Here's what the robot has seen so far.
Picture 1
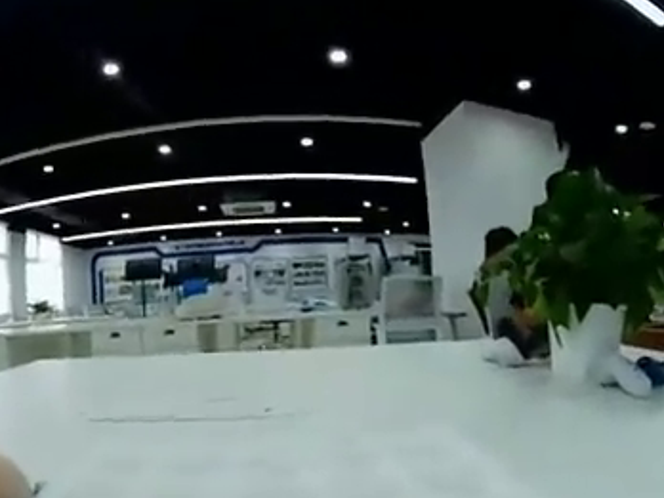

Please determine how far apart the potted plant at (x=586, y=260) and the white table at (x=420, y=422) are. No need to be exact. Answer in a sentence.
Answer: The Euclidean distance from the potted plant at (x=586, y=260) to the white table at (x=420, y=422) measures 14 inches.
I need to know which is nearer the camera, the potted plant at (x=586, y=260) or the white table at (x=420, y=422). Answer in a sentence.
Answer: Between the potted plant at (x=586, y=260) and the white table at (x=420, y=422), the lens is nearest to the white table.
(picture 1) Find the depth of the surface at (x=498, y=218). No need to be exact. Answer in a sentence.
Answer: The camera depth at the surface at (x=498, y=218) is 131 inches.
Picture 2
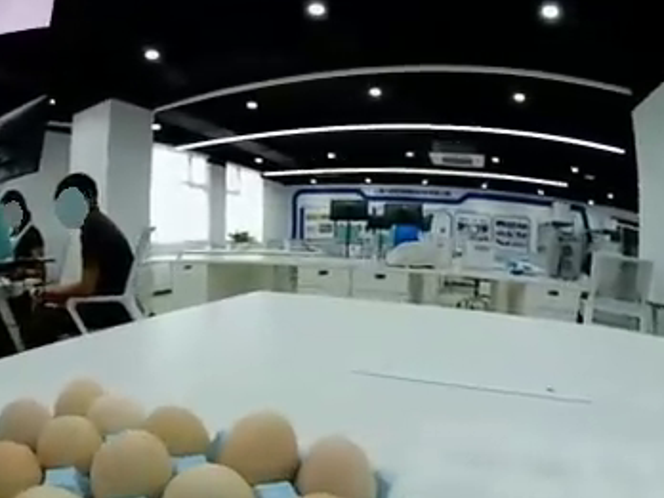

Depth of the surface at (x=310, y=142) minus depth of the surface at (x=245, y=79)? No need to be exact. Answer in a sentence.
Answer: From the viewpoint, the surface at (x=310, y=142) is farther than the surface at (x=245, y=79) by approximately 62 inches.
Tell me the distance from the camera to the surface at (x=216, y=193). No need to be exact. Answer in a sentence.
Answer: The depth of the surface at (x=216, y=193) is 224 inches.
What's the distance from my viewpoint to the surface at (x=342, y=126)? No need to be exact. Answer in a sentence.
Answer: The surface at (x=342, y=126) appears at a camera distance of 213 inches.
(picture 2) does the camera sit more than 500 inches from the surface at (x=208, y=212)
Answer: no
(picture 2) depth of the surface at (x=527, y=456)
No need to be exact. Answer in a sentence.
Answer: The distance between the lens and the surface at (x=527, y=456) is 8 inches.
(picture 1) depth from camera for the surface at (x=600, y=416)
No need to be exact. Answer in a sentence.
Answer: The picture puts the surface at (x=600, y=416) at a depth of 15 inches.
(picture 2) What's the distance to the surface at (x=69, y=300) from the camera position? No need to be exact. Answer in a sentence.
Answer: Relative to the camera, the surface at (x=69, y=300) sits at a depth of 64 inches.
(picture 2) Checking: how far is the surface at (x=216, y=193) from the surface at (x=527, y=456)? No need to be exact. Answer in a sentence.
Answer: A straight line from the surface at (x=216, y=193) to the surface at (x=527, y=456) would be 230 inches long.
